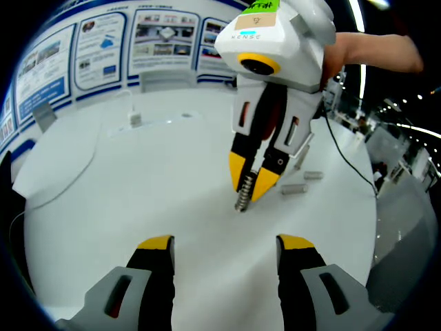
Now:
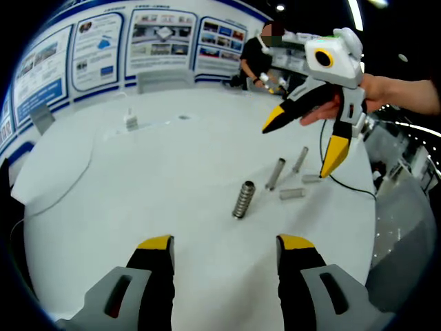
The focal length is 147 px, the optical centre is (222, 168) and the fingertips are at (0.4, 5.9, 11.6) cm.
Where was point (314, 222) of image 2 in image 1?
[315, 218]
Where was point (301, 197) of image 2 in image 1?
[302, 193]
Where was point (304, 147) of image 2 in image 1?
[306, 145]
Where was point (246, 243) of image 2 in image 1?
[248, 238]
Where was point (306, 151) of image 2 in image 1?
[307, 149]
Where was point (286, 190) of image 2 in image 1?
[288, 185]
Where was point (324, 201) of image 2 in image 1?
[326, 197]
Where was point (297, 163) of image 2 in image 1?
[298, 161]
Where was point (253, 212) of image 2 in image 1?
[254, 209]
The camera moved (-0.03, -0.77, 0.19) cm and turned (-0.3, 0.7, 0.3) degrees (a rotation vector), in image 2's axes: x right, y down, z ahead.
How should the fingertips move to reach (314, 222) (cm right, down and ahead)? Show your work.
In image 1: (315, 218)
Lens distortion: too large to triangulate
Estimated depth ~ 18.4 cm
Right of the camera ~ 14.2 cm
Down from the camera ~ 8.3 cm
Offset = (right, down, depth) - fingertips = (14.2, 8.3, 18.4) - (0.4, 5.9, 11.6) = (13.8, 2.4, 6.8) cm
Between the fingers? no
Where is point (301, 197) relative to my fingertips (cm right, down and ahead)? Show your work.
In image 1: (302, 193)
Lens distortion: too large to triangulate
Estimated depth ~ 22.4 cm
Right of the camera ~ 13.6 cm
Down from the camera ~ 5.0 cm
Offset = (right, down, depth) - fingertips = (13.6, 5.0, 22.4) - (0.4, 5.9, 11.6) = (13.2, -0.9, 10.8) cm
Between the fingers? no
